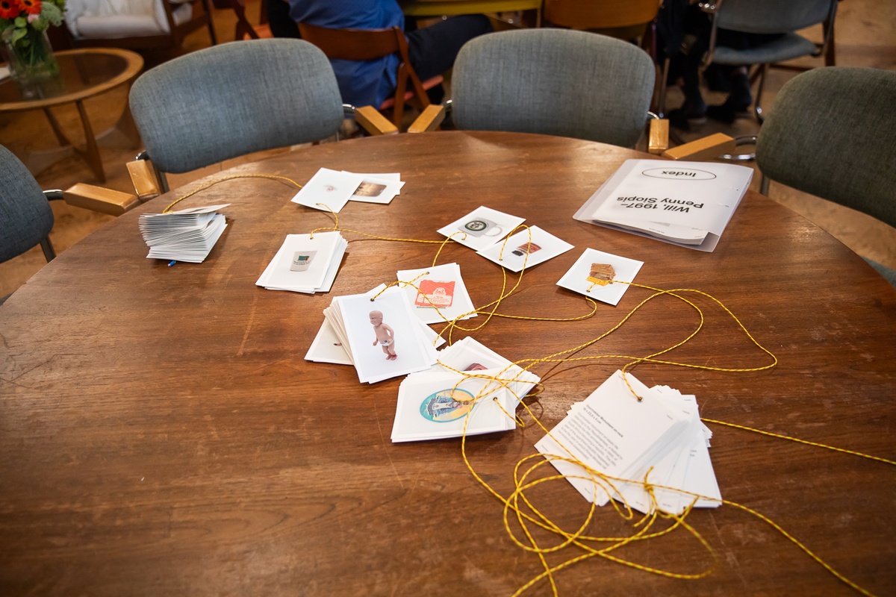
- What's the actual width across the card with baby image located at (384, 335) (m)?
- 0.096 metres.
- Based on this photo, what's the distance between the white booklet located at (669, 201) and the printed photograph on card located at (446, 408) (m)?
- 0.523 metres.
